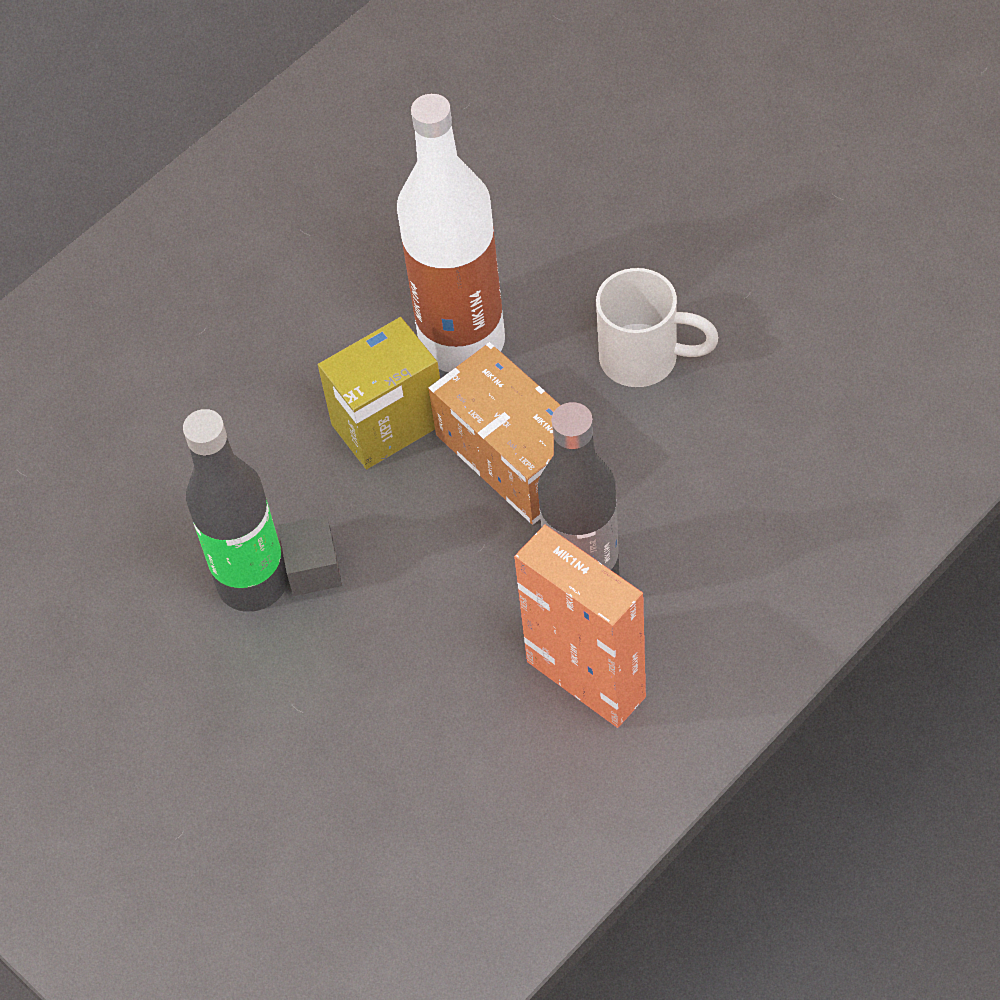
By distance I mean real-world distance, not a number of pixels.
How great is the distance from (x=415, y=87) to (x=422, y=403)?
39.8 cm

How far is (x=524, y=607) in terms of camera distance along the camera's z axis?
175.8 cm

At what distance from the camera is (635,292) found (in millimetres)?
1966

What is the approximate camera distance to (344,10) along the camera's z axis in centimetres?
309.6

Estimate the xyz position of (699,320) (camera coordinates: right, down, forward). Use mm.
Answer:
(167, -151, 1923)

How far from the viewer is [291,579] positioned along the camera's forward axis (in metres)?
1.865

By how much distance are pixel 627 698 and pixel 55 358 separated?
24.41 inches

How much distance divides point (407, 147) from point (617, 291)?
297 millimetres

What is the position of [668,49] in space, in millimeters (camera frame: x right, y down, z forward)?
(160, -428, 2176)

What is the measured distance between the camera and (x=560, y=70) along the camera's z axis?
2.171 meters

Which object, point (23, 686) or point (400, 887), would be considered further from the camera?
point (23, 686)

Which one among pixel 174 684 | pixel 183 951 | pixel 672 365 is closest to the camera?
pixel 183 951

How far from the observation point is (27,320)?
2.056m

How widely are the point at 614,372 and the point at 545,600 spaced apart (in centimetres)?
31.8

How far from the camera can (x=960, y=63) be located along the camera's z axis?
84.38 inches

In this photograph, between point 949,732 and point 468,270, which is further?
point 949,732

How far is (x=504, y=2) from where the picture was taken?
7.291ft
